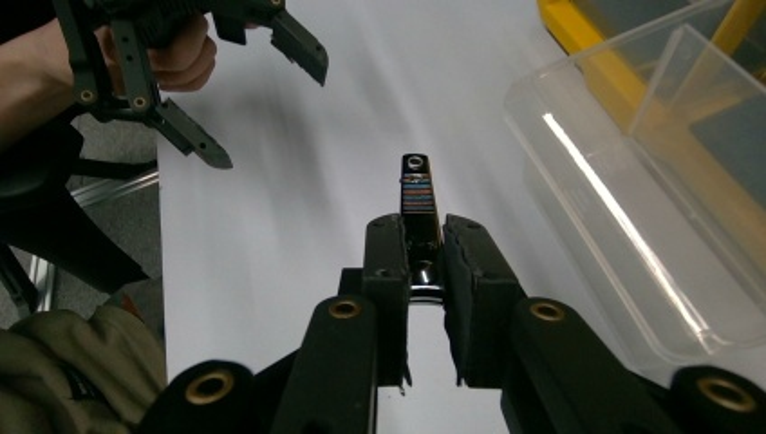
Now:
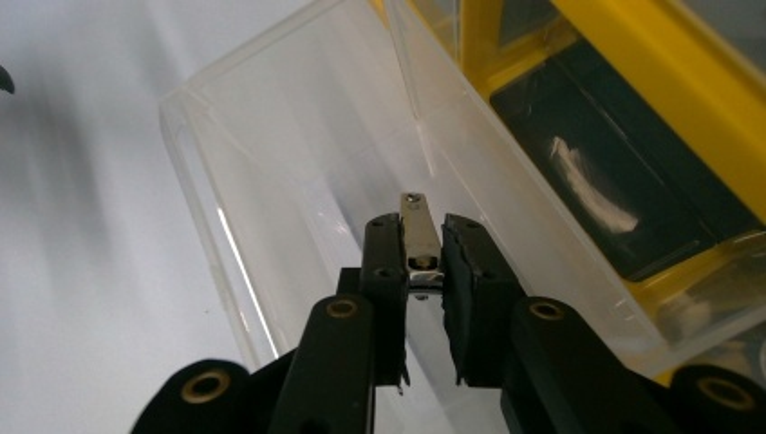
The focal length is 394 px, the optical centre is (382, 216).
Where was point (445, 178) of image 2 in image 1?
[638, 190]
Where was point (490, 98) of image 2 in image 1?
[690, 126]
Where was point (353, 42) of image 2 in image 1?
[546, 79]
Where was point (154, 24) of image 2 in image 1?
[369, 53]
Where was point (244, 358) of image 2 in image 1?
hidden
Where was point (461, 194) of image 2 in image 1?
[655, 204]
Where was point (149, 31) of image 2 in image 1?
[364, 58]
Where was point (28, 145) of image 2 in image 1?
[263, 133]
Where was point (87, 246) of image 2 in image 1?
[314, 213]
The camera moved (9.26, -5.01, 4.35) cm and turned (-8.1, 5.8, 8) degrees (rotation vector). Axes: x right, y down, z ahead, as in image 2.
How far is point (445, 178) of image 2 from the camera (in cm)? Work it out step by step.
In image 1: (638, 190)
Lens distortion: small
Corrected for the turn = (638, 190) rotated by (8.1, -5.8, -8) degrees = (581, 105)
Parallax in x = 581 - 445 = 136 px
Pixels from centre = 581 - 382 = 199 px
Depth = (focal length * move right - pixels from centre * move ahead) / parallax = (394 * 9.26 - 199 * 4.35) / 136 = (3648.44 - 865.65) / 136 = 2782.79 / 136 = 20.5 cm
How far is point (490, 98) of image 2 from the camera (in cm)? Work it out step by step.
In image 1: (690, 126)
Lens distortion: small
Corrected for the turn = (690, 126) rotated by (8.1, -5.8, -8) degrees = (625, 34)
Parallax in x = 625 - 490 = 135 px
Pixels from centre = 625 - 382 = 243 px
Depth = (focal length * move right - pixels from centre * move ahead) / parallax = (394 * 9.26 - 243 * 4.35) / 135 = (3648.44 - 1057.05) / 135 = 2591.39 / 135 = 19.2 cm
